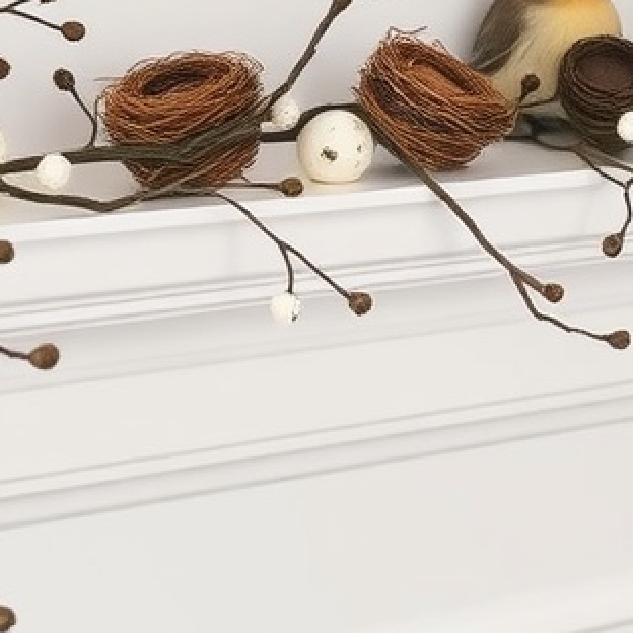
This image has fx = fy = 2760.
Can you tell how far the small twig nest at pixel column 185, row 118 is from the camera?
Answer: Its depth is about 1.15 meters.
I want to know how far the spot at column 489, row 516 is from the camera.
Answer: I'd say 1.28 meters.
How far is the spot at column 489, row 516 from the small twig nest at pixel column 185, row 118?
Answer: 0.27 meters
Distance of the spot at column 392, row 390 from camera < 0.6 meters?
Answer: No
is the spot at column 544, row 78 further away than 0.7 meters from cam
Answer: Yes
how far the spot at column 392, row 390 from the spot at column 544, row 78
Answer: Looks like 0.16 meters.
